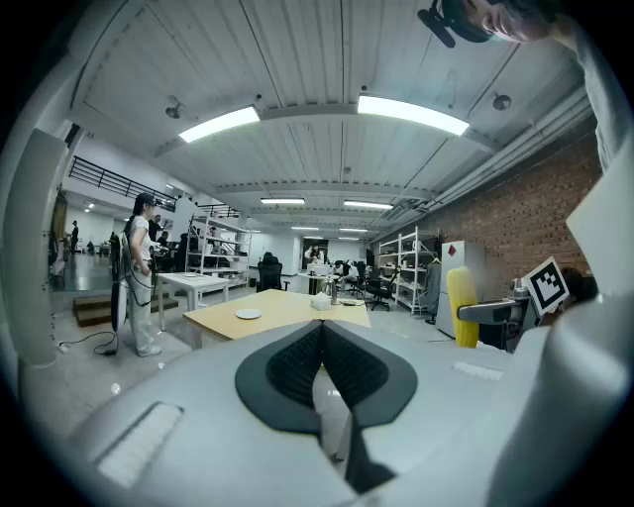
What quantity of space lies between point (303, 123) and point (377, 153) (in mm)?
1260

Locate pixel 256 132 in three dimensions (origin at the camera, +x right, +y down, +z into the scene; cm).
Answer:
(-92.5, -171.0, 176.6)

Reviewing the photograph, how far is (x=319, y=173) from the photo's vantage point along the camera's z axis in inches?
114.15

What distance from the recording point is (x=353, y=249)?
587.7 centimetres

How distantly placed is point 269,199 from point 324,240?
2.922m

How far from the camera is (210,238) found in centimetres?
302.7

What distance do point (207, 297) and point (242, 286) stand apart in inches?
63.80

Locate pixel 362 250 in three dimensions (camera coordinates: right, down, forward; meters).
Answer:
(1.737, 0.057, 5.926)

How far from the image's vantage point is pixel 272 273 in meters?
2.985

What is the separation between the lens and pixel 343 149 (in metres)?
2.101

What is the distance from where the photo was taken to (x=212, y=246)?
317.0cm

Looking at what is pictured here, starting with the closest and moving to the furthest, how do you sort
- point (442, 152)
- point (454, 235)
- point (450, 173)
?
point (442, 152) < point (450, 173) < point (454, 235)

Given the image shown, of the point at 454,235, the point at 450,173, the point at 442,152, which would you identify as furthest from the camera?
the point at 454,235

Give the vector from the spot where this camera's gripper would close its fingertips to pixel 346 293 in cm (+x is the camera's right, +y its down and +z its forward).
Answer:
(88.0, 143.2, 465.0)

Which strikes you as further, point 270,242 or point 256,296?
point 270,242

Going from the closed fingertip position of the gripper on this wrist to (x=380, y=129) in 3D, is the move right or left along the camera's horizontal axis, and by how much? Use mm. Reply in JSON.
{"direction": "right", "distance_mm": 811}

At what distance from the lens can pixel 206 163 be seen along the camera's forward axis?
2411 millimetres

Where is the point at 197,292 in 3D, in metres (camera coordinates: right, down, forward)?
(-1.228, 0.446, 1.233)

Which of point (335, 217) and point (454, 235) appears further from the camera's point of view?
point (335, 217)

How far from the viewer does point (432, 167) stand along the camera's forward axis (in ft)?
6.992

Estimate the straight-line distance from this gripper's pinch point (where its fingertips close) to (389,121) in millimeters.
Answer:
2299

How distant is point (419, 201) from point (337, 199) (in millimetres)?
2210

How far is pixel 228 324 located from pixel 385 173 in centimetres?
324.6

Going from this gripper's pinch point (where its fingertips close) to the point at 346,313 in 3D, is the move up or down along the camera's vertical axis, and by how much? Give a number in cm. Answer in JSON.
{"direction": "down", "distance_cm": 40.6}

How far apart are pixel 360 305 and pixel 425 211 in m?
3.514

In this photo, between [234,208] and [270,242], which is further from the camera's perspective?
[270,242]

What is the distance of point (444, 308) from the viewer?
6.385ft
